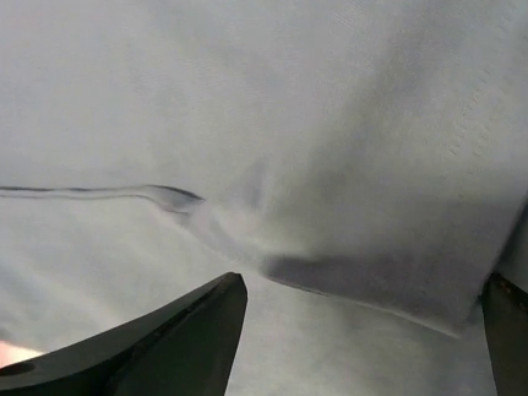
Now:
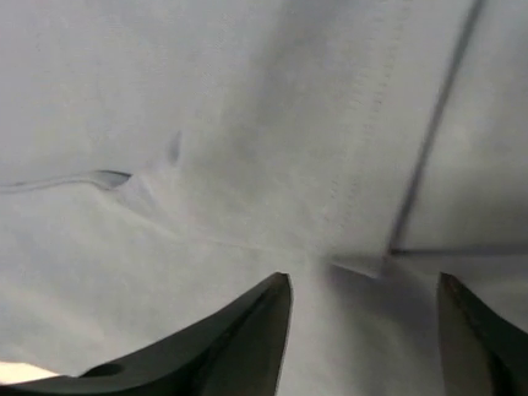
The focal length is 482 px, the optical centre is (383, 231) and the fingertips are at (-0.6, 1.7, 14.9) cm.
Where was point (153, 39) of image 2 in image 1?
[232, 67]
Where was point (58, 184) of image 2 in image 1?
[117, 197]
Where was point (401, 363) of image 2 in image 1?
out of view
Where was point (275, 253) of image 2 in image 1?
[348, 300]
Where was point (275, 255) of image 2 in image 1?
[348, 303]
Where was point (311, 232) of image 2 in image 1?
[392, 283]
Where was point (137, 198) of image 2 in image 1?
[200, 221]
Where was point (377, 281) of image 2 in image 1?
[460, 342]
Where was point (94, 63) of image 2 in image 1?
[166, 84]
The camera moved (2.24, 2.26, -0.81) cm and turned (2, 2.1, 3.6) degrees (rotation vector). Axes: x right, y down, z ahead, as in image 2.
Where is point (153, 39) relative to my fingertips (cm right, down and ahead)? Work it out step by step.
Same point in image 1: (232, 67)
Lens distortion: small
Without the rotation = (232, 67) rotated by (-2, -2.1, -3.6) degrees = (205, 94)
Disparity in y = 94 − 39 = 55 px
Pixels from centre = 94 − 231 = -137 px
Depth = (focal length × move down − pixels from centre × move ahead) ÷ disparity = (482 × 2.26 − (-137) × (-0.81)) ÷ 55 = (1089.32 − 110.97) ÷ 55 = 978.35 ÷ 55 = 17.8 cm
Right of the camera ≈ -8.6 cm
Down from the camera ≈ -7.2 cm
From the fingertips = (right, down, depth) − fingertips = (-8.6, -7.2, 17.8) − (-0.6, 1.7, 14.9) = (-8.0, -8.9, 2.9) cm
Is that point where the fingertips would close? no
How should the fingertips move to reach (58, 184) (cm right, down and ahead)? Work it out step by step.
Same point in image 1: (117, 197)
Lens distortion: small
Without the rotation = (117, 197) rotated by (-2, -2.1, -3.6) degrees = (93, 231)
Disparity in y = 231 − 184 = 47 px
Pixels from centre = 231 − 231 = 0 px
Depth = (focal length × move down − pixels from centre × move ahead) ÷ disparity = (482 × 2.26 − 0 × (-0.81)) ÷ 47 = (1089.32 − 0) ÷ 47 = 1089.32 ÷ 47 = 23.2 cm
Right of the camera ≈ -15.9 cm
Down from the camera ≈ -2.3 cm
From the fingertips = (right, down, depth) − fingertips = (-15.9, -2.3, 23.2) − (-0.6, 1.7, 14.9) = (-15.3, -4.0, 8.3) cm
Is that point where the fingertips would close? no
